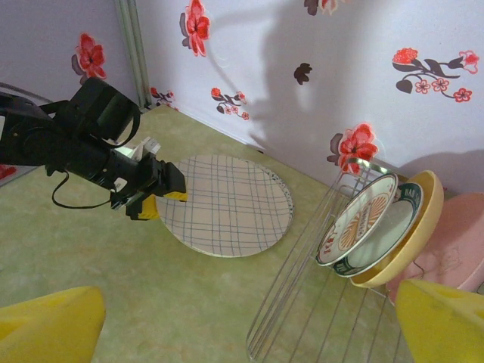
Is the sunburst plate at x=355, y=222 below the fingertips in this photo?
No.

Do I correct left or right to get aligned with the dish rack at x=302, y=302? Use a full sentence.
For alignment with the dish rack at x=302, y=302, the direction of travel is right.

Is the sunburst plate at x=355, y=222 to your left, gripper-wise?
No.

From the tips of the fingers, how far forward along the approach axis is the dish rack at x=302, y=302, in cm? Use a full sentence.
Ignoring sideways offset, the dish rack at x=302, y=302 is ahead of the fingertips along the tool axis by 27.0 centimeters.

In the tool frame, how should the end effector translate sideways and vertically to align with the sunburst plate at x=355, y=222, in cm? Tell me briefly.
The gripper should go 17.9 centimeters right and 18.8 centimeters down.

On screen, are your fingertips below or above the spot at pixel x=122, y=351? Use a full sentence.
The fingertips appear above the spot at pixel x=122, y=351 in the photo.

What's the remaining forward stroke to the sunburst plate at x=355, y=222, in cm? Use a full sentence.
The remaining forward travel before the fingers are even with the sunburst plate at x=355, y=222 is 33.7 centimeters.

